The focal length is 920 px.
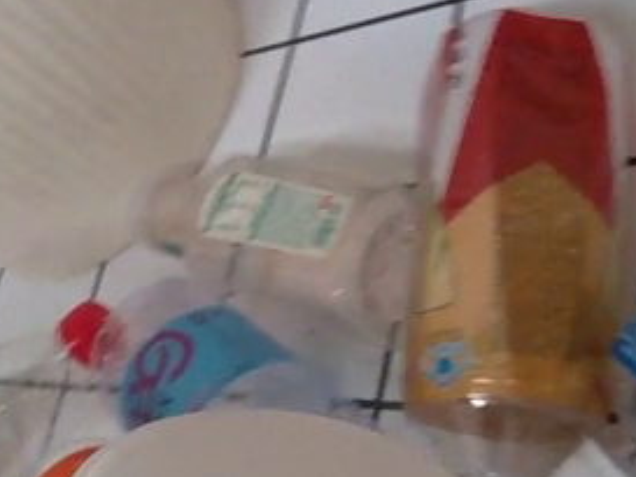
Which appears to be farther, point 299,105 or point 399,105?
point 299,105

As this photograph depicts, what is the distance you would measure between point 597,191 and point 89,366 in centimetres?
24.3

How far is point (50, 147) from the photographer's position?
1.416 feet

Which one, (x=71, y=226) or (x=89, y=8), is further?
(x=71, y=226)

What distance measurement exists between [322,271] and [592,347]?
104 mm

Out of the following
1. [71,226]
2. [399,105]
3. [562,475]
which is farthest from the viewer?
[71,226]

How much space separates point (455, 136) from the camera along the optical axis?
1.029 ft

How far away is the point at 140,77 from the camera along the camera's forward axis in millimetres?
453

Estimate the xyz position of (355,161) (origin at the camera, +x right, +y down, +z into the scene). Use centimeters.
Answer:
(1.7, -3.5, 43.8)

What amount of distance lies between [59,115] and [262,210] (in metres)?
0.122

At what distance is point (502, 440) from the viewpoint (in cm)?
28.5

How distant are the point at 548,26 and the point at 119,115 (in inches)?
8.49

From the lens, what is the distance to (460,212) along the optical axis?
30.1 cm

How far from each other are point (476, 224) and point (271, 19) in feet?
0.882

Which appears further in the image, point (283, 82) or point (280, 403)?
point (283, 82)

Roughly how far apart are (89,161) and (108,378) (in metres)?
0.109

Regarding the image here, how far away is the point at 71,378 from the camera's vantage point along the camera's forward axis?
0.485 metres

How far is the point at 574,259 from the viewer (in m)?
0.294

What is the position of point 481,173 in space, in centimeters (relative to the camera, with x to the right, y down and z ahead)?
(5.2, -2.0, 30.3)

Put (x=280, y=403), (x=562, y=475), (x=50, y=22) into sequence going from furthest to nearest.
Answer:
1. (x=50, y=22)
2. (x=280, y=403)
3. (x=562, y=475)

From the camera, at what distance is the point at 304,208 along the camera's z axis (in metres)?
0.358

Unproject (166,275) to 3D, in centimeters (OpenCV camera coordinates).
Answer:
(-8.0, 2.0, 47.8)

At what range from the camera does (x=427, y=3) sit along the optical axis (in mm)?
459
